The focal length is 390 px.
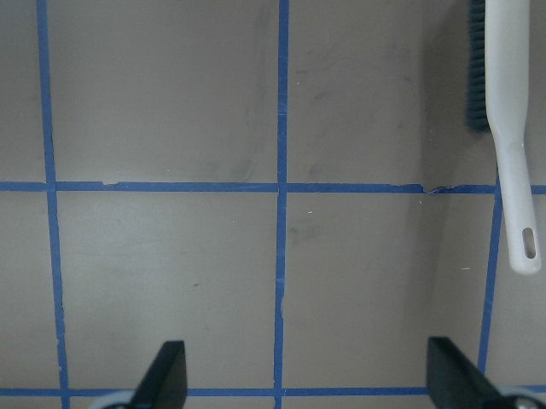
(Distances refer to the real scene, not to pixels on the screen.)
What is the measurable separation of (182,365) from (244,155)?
11.85 inches

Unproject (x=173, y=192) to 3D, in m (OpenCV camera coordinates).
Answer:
(-0.112, -0.011, 0.424)

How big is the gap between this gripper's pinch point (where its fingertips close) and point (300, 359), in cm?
32.0

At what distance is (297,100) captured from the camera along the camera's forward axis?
0.413m

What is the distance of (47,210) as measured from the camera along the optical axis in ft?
1.388

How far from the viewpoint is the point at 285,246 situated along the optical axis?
1.429 feet

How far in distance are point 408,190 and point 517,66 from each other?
15.3cm

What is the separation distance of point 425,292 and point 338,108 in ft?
0.751

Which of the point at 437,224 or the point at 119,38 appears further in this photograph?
the point at 437,224

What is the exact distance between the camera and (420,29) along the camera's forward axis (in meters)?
0.406

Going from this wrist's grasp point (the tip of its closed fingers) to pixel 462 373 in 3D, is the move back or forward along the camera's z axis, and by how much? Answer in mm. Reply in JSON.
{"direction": "back", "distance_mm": 42}

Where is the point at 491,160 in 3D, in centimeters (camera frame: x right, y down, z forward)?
(23.2, -4.5, 42.7)

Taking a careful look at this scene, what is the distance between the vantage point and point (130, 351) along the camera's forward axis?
1.473 ft

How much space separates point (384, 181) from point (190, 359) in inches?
11.70

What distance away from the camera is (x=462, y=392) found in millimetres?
118

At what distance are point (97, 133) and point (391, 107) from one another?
0.310 m

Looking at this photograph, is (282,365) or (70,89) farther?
(282,365)

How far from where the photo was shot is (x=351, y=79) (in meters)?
0.412

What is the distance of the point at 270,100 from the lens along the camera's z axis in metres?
0.413

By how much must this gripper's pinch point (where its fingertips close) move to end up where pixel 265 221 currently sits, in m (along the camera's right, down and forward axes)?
(-0.024, -0.039, 0.271)

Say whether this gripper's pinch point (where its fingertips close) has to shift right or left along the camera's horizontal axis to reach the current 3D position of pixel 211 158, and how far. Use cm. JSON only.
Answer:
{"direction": "left", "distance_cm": 8.2}

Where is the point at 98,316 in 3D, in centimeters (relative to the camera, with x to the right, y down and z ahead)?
(-20.2, 12.9, 44.2)

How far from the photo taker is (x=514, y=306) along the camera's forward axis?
45.2 cm

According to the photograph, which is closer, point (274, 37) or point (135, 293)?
point (274, 37)

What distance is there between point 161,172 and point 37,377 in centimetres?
28.2
